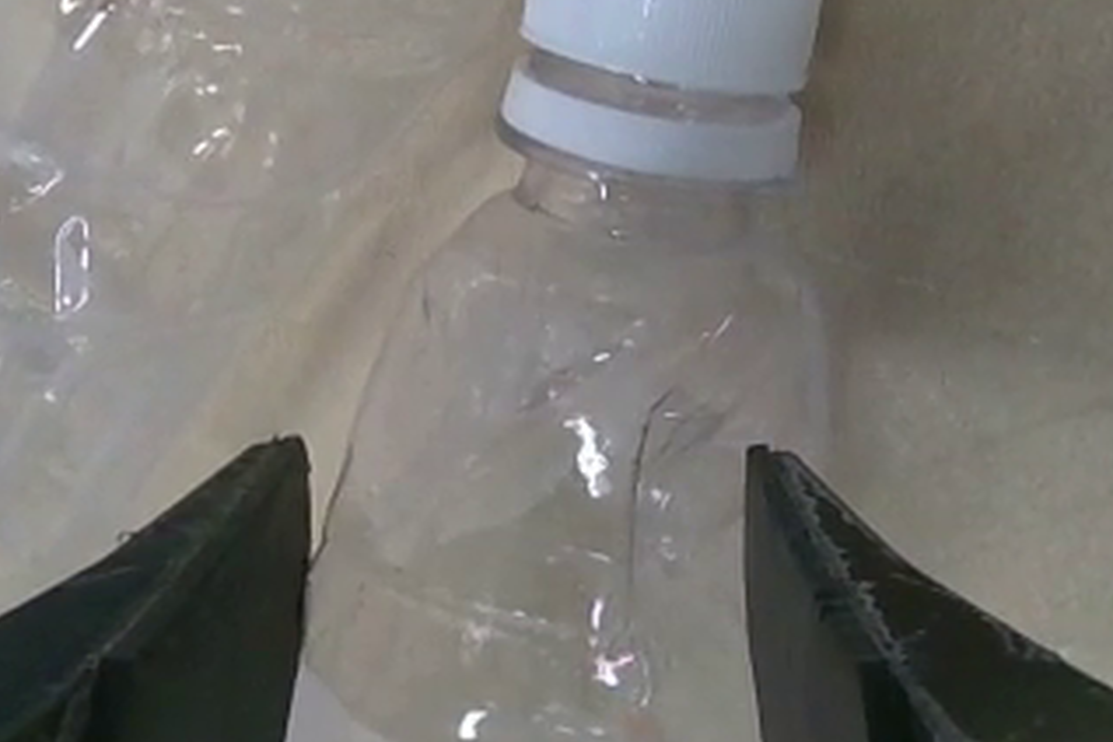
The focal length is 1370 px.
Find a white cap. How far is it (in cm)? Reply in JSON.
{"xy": [698, 19], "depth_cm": 13.3}
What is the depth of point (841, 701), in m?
0.09
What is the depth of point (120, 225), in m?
0.15
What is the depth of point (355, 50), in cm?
15.9
